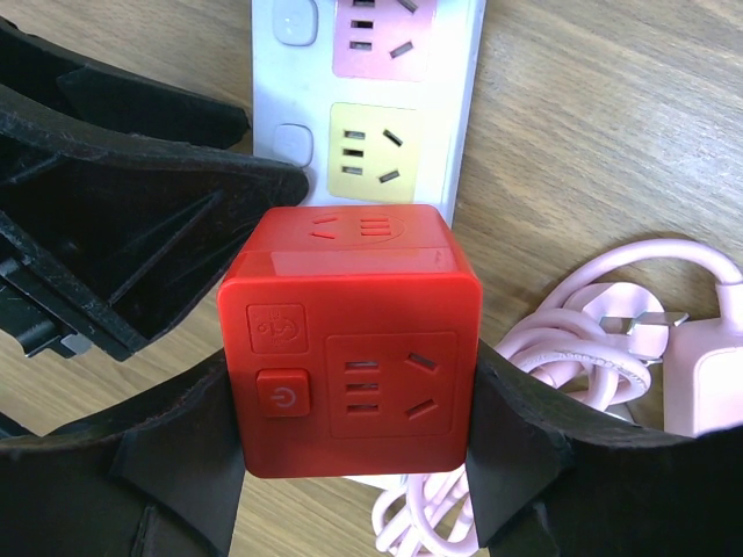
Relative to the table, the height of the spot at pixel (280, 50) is 3.1 centimetres.
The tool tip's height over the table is 6.9 centimetres.
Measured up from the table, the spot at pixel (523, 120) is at 0.0 centimetres.
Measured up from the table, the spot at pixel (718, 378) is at 3.2 centimetres.
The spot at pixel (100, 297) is 10.6 centimetres above the table.
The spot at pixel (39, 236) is 11.6 centimetres above the table.
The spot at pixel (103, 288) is 10.3 centimetres above the table.
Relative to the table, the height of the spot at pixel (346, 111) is 3.1 centimetres.
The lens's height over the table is 19.5 centimetres.
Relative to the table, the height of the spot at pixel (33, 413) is 0.0 centimetres.
